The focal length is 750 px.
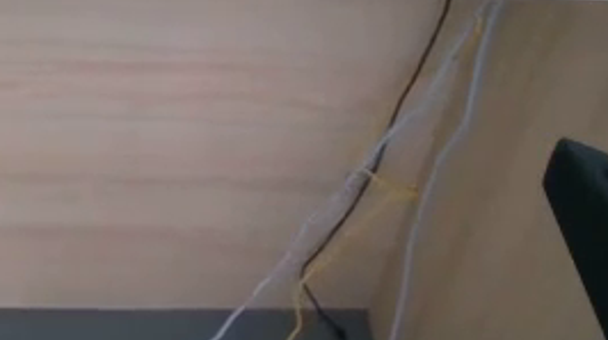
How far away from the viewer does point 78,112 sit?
0.92m

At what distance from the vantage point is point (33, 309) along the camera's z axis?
1161mm

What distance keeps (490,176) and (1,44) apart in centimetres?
57.8

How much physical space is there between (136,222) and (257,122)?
0.825 feet

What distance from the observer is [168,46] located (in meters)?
0.87

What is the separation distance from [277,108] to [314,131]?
6.4 centimetres

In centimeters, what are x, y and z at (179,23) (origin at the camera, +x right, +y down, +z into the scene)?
(-14.5, -16.5, 85.0)

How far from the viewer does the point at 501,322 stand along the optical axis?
85.6 centimetres

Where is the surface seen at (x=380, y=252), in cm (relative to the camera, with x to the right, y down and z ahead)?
(11.2, 13.1, 118.0)

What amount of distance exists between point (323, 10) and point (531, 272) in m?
0.36

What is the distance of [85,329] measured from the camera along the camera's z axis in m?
1.16

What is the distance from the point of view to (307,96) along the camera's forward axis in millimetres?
951

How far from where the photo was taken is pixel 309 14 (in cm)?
86.8

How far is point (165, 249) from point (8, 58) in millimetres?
400

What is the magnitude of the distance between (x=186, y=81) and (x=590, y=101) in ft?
1.46

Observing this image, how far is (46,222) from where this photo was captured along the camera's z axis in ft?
3.43

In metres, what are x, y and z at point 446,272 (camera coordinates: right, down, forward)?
(0.178, 0.135, 0.991)

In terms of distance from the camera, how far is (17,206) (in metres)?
1.01
